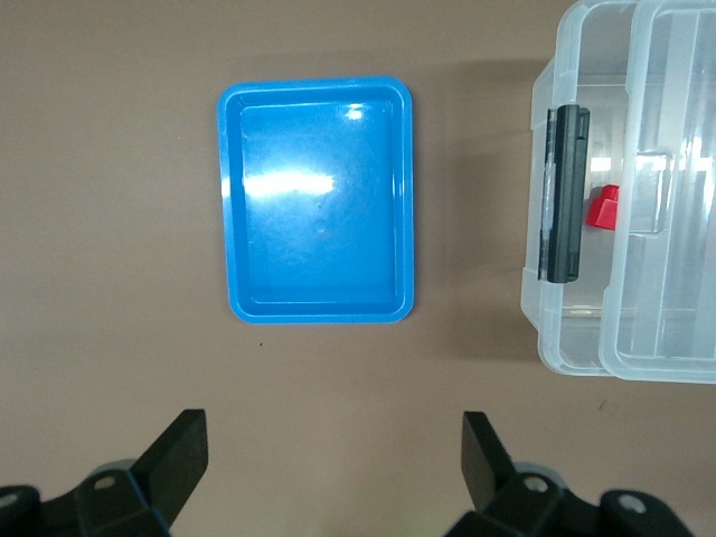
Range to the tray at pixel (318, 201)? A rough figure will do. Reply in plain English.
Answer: The camera sees the tray at pixel (318, 201) at a depth of 62 cm.
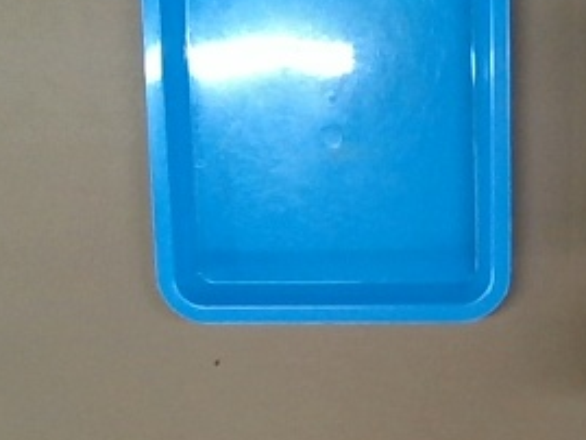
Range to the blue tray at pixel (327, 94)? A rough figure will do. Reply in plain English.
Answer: The camera sees the blue tray at pixel (327, 94) at a depth of 64 cm.
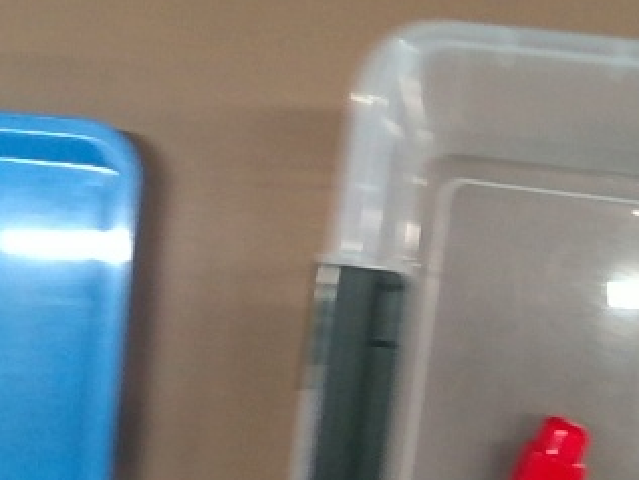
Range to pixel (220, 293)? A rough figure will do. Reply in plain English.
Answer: The camera sees pixel (220, 293) at a depth of 50 cm.
